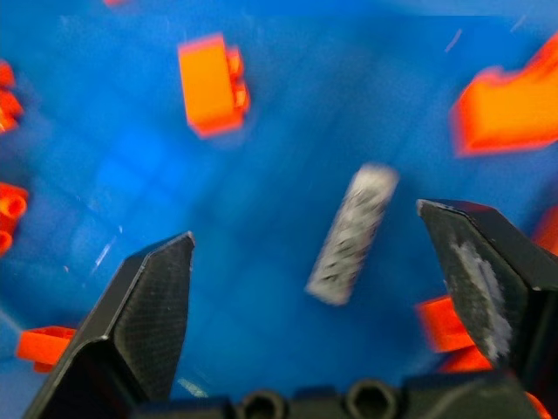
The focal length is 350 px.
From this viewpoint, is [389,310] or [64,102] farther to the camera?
[64,102]

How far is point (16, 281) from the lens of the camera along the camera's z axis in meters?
0.142

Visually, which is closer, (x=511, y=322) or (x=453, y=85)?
(x=511, y=322)

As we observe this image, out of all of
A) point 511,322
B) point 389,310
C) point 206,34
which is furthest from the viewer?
point 206,34

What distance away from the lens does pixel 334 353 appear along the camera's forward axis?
0.409 ft

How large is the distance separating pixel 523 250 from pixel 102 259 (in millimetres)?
142

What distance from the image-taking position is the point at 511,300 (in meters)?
0.064

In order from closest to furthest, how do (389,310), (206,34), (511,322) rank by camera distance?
1. (511,322)
2. (389,310)
3. (206,34)

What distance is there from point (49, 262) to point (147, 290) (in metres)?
0.096

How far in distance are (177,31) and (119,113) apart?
4.7 centimetres

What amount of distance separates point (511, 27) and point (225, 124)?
0.118 metres

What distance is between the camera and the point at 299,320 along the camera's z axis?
0.128 meters

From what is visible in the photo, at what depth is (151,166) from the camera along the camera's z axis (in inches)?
5.79

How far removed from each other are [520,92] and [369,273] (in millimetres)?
83

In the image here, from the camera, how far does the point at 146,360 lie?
0.228 feet

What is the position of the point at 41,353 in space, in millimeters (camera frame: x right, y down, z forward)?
(-85, 52, 124)

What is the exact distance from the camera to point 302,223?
135 millimetres

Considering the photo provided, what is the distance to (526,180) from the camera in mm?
127

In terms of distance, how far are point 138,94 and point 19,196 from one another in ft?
0.223

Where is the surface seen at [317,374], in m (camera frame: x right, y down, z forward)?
(0.016, 0.060, 0.124)

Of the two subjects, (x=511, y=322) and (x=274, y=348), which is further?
(x=274, y=348)

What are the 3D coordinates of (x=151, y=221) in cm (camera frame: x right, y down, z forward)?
(-5.1, 0.5, 14.2)

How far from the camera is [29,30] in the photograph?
6.61 inches
